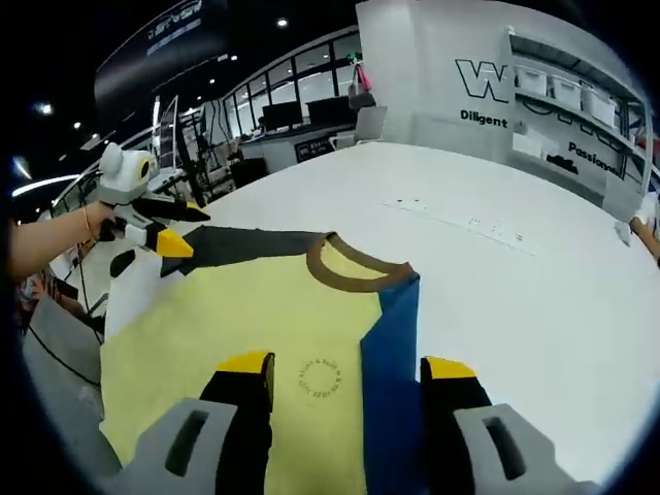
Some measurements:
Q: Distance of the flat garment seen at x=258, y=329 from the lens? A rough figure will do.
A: ~20 centimetres
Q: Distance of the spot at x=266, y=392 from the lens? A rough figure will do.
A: ~7 centimetres
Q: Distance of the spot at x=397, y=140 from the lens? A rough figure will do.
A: ~227 centimetres
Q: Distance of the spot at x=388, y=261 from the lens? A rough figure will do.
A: ~26 centimetres
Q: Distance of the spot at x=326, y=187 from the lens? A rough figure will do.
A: ~49 centimetres
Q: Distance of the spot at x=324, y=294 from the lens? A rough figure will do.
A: ~23 centimetres
